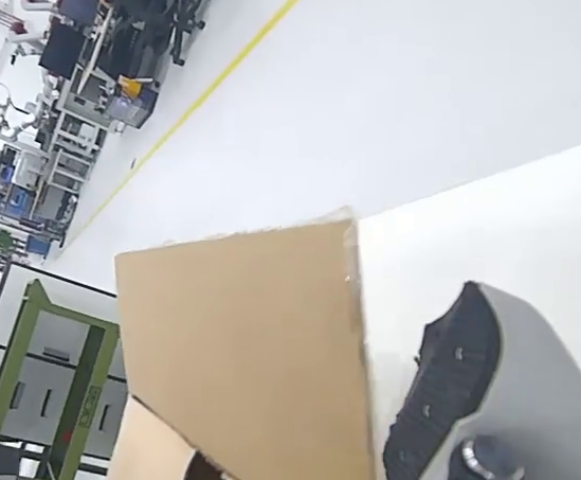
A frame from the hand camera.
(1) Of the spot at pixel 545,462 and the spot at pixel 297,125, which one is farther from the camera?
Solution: the spot at pixel 297,125
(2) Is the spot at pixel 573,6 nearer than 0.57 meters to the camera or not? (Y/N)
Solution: N
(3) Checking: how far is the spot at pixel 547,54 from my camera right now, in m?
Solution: 1.23 meters
